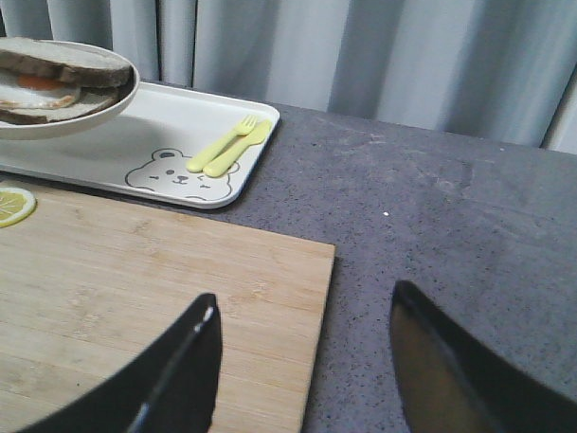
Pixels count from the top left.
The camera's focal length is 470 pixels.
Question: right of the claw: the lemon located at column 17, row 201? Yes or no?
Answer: no

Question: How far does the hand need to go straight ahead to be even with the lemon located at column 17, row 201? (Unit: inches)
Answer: 11.4in

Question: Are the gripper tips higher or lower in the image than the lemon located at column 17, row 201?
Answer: lower

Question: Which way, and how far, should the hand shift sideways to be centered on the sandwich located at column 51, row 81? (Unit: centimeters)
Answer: left: 24.0cm

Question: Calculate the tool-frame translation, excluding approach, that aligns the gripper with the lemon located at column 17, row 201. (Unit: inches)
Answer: left: 10.1in / down: 3.2in

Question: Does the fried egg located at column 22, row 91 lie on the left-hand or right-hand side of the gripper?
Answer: left

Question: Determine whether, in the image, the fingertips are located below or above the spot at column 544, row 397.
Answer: above

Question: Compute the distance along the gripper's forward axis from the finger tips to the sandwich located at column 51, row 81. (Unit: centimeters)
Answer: 35.2cm

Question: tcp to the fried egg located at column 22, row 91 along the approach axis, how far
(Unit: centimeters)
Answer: 34.1cm

